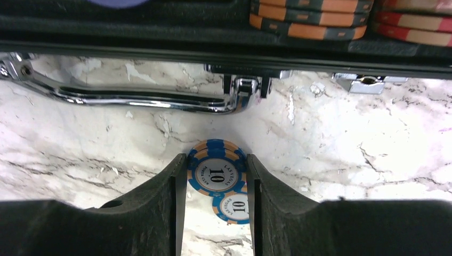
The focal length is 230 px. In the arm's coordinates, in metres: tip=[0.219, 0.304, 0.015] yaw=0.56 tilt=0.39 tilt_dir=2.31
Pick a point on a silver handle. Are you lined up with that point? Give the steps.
Silver handle: pixel (17, 72)
Spot straight below the gripper: (219, 158)
Gap right in the picture: about -0.079 m
Gap up in the picture: about 0.064 m
Picture right, in the arm's axes = (cos(yaw), sin(yaw)) = (cos(0.56), sin(0.56)) = (0.847, 0.531)
Picture up, in the arm's axes = (-sin(yaw), cos(yaw)) = (-0.531, 0.847)
Move = gap right * picture right + gap up * picture up = -0.079 * (0.847, 0.531) + 0.064 * (-0.531, 0.847) = (-0.101, 0.012) m
Target = tip + move = (0.219, 0.304) + (-0.101, 0.012) = (0.118, 0.316) m
Length of the move = sqrt((-0.101)^2 + 0.012^2) = 0.102 m
Lined up (within 0.02 m)? 0.102 >= 0.02, so no
